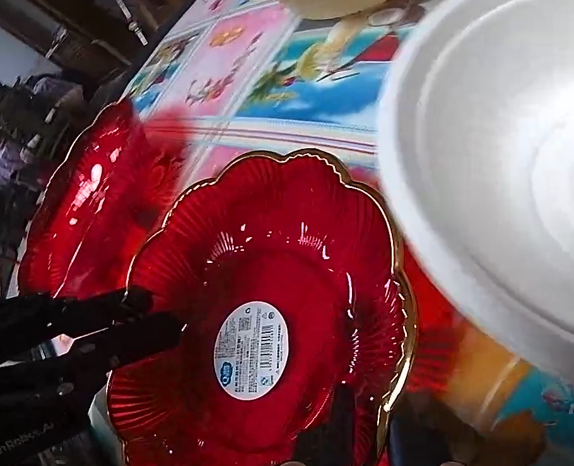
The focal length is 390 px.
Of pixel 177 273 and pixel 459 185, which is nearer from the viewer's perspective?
pixel 459 185

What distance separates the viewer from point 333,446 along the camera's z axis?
0.258 feet

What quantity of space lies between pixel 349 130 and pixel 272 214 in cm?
5.9

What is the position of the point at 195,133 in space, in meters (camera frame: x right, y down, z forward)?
(-0.071, -0.077, 0.286)

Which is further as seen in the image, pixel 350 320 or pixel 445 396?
pixel 350 320

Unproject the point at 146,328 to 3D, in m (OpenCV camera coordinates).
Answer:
(-0.063, 0.039, 0.158)

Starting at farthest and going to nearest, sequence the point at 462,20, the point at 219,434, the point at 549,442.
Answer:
the point at 219,434 → the point at 462,20 → the point at 549,442

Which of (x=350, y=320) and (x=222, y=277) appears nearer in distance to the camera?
(x=350, y=320)

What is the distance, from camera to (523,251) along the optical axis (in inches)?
4.25

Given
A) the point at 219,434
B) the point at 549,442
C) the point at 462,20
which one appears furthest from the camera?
the point at 219,434

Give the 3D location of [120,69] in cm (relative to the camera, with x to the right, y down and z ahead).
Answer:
(-181.9, -176.5, 361.6)

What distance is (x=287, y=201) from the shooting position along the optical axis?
0.548 ft

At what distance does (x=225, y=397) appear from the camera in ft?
0.510

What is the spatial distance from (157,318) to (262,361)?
0.050 m

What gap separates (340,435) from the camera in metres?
0.083

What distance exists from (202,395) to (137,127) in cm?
20.5

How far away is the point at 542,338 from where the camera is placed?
60 millimetres

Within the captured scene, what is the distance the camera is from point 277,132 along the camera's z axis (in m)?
0.223

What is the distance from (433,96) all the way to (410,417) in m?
0.096

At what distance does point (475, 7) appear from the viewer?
110 mm

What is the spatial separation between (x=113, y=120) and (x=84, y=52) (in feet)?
13.614

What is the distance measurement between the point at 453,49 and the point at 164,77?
1.204 feet

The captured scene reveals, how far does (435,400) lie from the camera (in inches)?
4.48
